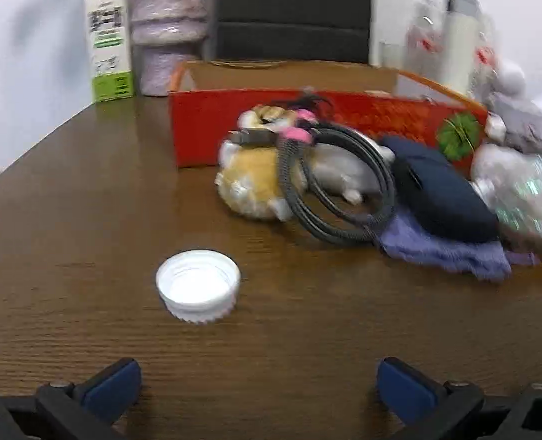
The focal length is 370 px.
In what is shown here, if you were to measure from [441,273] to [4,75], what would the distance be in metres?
0.918

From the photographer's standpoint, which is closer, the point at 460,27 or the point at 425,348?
the point at 425,348

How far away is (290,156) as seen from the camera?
231 mm

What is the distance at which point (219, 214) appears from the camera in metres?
0.271

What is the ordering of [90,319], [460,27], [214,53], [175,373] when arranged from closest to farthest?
[175,373], [90,319], [460,27], [214,53]

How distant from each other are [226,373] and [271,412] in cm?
2.8

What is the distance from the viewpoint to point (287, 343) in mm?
170

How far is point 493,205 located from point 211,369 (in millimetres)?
235

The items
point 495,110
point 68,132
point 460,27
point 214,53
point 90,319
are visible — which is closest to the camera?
point 90,319

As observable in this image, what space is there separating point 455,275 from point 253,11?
20.47 inches

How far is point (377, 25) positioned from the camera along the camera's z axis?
650 millimetres

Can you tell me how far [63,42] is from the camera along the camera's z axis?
636mm

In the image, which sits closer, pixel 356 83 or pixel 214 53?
pixel 356 83

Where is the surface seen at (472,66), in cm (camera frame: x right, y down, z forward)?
(35.2, -28.2, 55.1)

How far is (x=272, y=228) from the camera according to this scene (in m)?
0.255

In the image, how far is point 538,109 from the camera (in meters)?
0.523

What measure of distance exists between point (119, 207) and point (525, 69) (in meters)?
0.872

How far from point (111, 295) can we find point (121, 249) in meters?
0.044

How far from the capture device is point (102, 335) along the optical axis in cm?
16.9

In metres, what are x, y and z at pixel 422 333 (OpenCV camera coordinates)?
(0.080, 0.057, 0.177)

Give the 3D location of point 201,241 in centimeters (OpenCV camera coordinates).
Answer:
(-4.5, 1.4, 24.0)

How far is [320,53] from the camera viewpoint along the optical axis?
58.1 centimetres

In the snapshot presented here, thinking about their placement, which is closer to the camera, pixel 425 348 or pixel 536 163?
pixel 425 348
